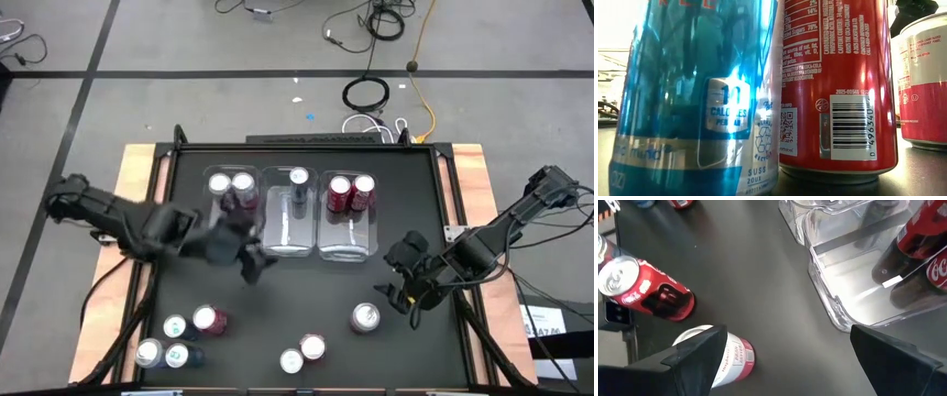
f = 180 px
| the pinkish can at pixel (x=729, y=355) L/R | left |
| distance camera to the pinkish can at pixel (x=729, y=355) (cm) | 18.0 |
